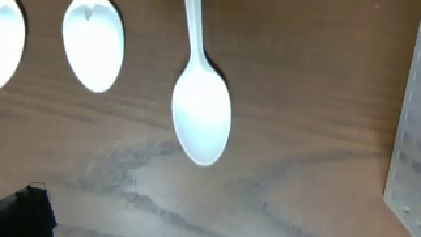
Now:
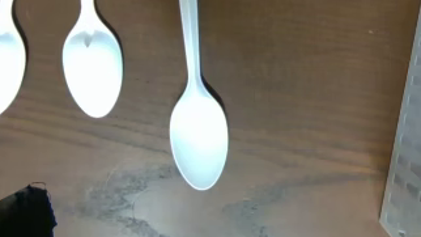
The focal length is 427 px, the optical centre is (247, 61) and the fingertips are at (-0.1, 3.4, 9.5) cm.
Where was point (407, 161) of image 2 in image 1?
[412, 138]
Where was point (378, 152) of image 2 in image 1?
[383, 129]
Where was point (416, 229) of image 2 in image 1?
out of view
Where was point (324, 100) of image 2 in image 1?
[329, 76]
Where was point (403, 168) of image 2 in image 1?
[408, 145]
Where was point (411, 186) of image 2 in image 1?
[416, 163]
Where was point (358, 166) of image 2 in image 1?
[363, 144]
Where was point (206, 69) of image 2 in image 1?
[208, 44]
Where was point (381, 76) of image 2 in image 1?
[387, 51]
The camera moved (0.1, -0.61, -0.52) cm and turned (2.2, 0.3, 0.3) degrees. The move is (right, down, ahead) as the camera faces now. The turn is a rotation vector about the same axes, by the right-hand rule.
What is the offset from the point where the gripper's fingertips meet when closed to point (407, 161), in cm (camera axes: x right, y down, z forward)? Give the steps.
In image 1: (412, 138)
Lens distortion: small
With the camera's turn undone = (412, 138) rotated by (-2.2, -0.3, -0.3) degrees = (411, 154)
Disparity in y = 154 - 161 = -7 px, too small to triangulate
Estimated depth ≈ 27.2 cm
Right of the camera = (x - centre x) * depth / focal length = (407 - 247) * 27.2 / 427 = 10.2 cm
Down from the camera = (y - centre y) * depth / focal length = (161 - 61) * 27.2 / 427 = 6.4 cm
From the fingertips = (right, down, depth) - fingertips = (10.2, 6.4, 27.2) - (-0.1, 3.4, 9.5) = (10.3, 3.0, 17.7) cm
If I closed now, would that point be between the fingertips? no
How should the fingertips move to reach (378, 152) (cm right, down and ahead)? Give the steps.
In image 1: (383, 129)
Lens distortion: small
With the camera's turn undone = (383, 129) rotated by (-2.2, -0.3, -0.3) degrees = (382, 145)
Disparity in y = 145 - 152 = -7 px, too small to triangulate
Estimated depth ≈ 30.0 cm
Right of the camera = (x - centre x) * depth / focal length = (378 - 247) * 30.0 / 427 = 9.2 cm
Down from the camera = (y - centre y) * depth / focal length = (152 - 61) * 30.0 / 427 = 6.4 cm
From the fingertips = (right, down, depth) - fingertips = (9.2, 6.4, 30.0) - (-0.1, 3.4, 9.5) = (9.3, 3.0, 20.5) cm
If I closed now, would that point be between the fingertips? no
